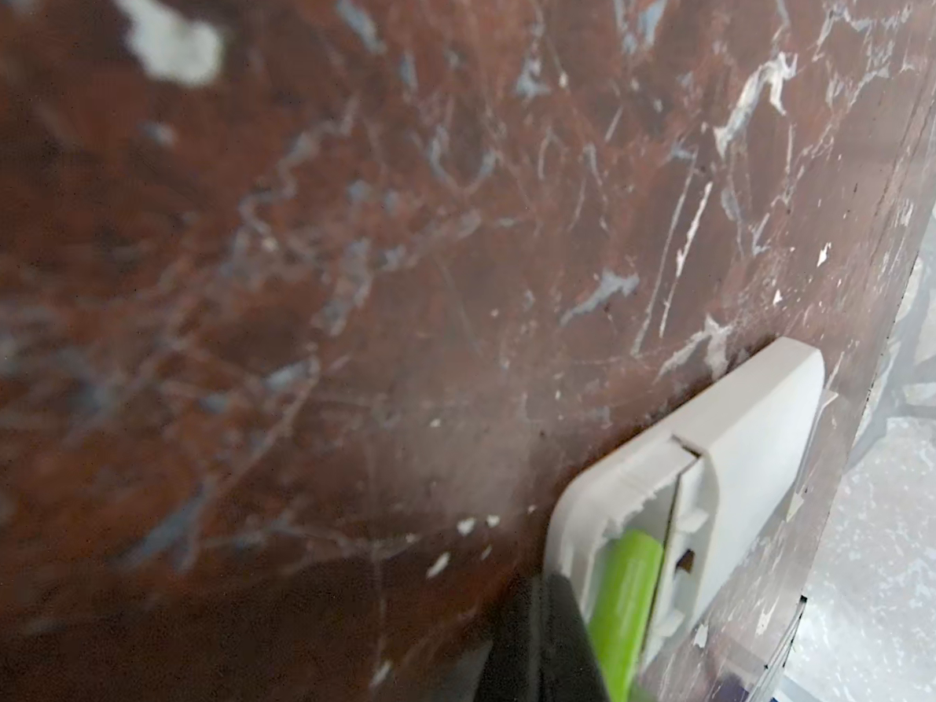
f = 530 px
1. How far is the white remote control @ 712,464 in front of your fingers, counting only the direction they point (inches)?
The white remote control @ 712,464 is 1.0 inches ahead.
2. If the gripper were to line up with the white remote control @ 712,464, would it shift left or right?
The answer is right.
